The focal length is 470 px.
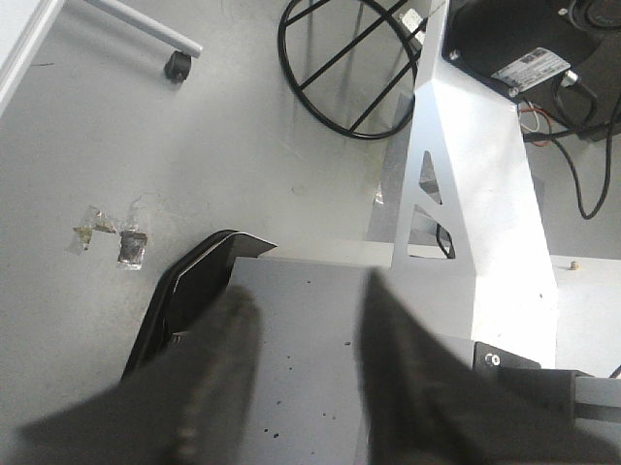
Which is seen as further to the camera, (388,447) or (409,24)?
(409,24)

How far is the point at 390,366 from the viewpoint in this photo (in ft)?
0.31

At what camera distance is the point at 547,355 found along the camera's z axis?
529 millimetres

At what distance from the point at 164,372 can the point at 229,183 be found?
1074 millimetres

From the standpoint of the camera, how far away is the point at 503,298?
0.51 metres

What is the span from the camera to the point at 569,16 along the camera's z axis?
1.138 ft

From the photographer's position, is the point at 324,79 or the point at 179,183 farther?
the point at 324,79

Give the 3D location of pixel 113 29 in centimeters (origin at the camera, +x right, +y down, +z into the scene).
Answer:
(-44.8, -41.1, 108.5)

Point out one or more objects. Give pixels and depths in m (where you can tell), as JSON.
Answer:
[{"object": "silver metal bracket", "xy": [475, 194], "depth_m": 0.466}, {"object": "caster wheel", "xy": [176, 66], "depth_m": 1.080}, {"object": "black wire stand", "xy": [356, 42]}]

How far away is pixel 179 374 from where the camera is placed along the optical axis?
0.08 meters

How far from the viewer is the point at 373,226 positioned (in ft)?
4.32

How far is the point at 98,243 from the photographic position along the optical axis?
3.140 feet

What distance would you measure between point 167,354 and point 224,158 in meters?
1.09

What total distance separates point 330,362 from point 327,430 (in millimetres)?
79

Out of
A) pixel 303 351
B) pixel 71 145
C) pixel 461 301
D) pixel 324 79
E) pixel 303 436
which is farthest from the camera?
pixel 324 79

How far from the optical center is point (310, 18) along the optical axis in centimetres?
137.7

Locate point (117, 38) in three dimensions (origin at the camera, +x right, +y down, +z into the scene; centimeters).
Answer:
(-43.7, -39.1, 108.5)

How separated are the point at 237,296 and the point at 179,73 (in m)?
1.09
